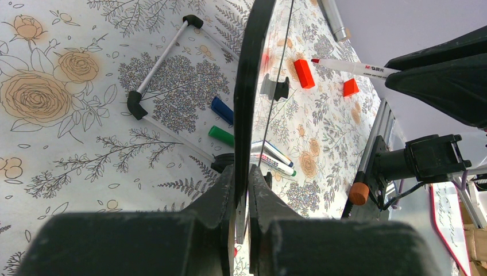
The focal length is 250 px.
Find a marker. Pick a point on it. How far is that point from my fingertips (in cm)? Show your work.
Where the fingertips would meet: at (241, 172), depth ~ 14.9 cm
Marker: at (376, 72), depth ~ 20.5 cm
Ahead = object depth - fingertip depth = 20.5 - 14.9 = 5.6 cm
Right of the fingertips ~ 11.2 cm
Down from the fingertips ~ -7.6 cm
Straight-line distance = sqrt(ahead**2 + right**2 + down**2) = sqrt(5.6**2 + 11.2**2 + (-7.6)**2) = 14.6 cm
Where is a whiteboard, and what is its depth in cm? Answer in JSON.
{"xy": [447, 222], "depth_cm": 82.1}
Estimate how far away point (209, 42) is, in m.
0.31
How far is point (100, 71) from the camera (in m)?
0.21
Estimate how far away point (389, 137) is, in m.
0.69
